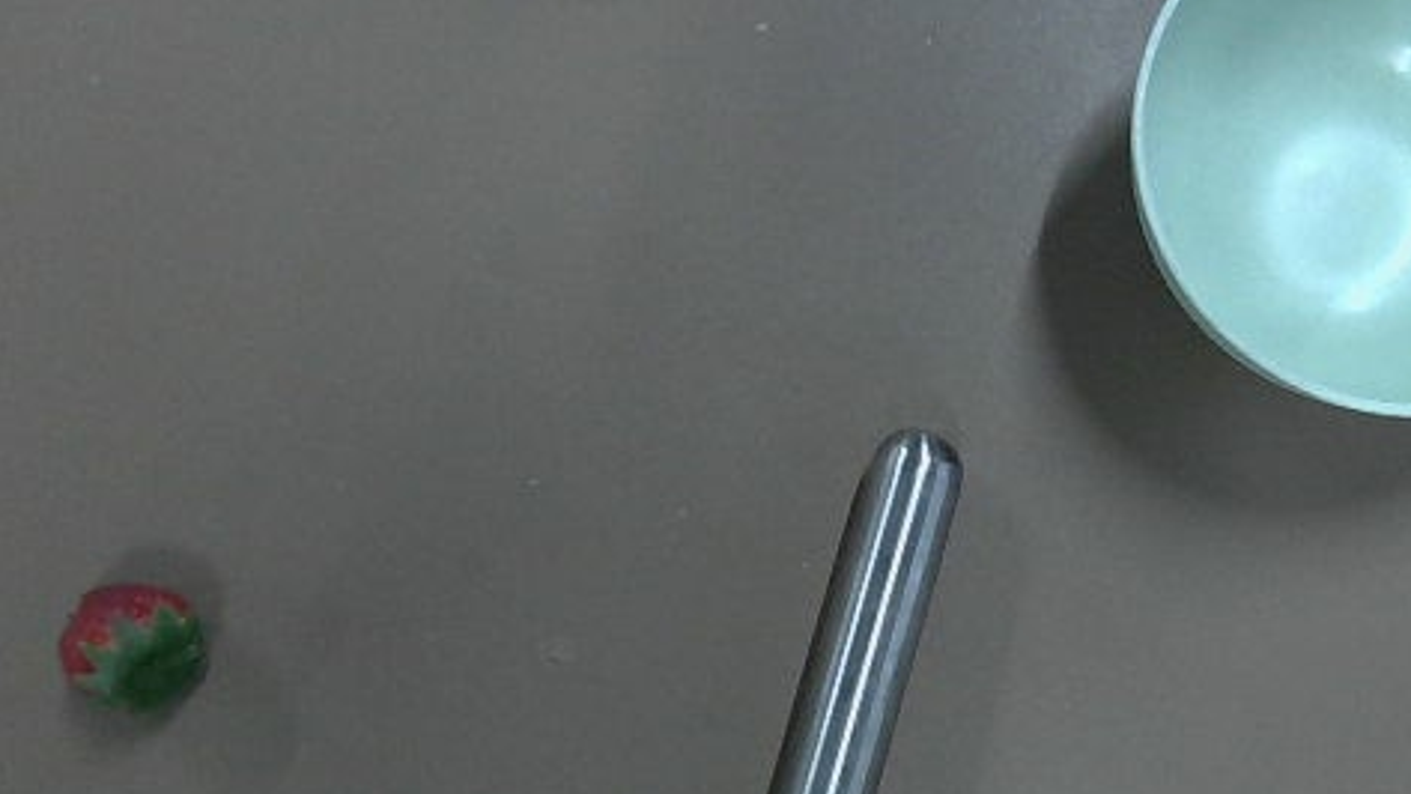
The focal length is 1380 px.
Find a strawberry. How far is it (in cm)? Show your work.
Location: (132, 643)
Opposite edges: (132, 586), (132, 708)
Size in the image = 708 - 586 = 122 px
Physical size ≈ 3.0 cm
Depth = focal length · physical size / size in the image = 1380 · 3.0 / 122 = 33.9 cm
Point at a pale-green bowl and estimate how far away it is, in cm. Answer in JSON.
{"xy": [1406, 123], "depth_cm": 37.4}
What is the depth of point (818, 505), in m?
0.371
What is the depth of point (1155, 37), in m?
0.328
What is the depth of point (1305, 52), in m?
0.369
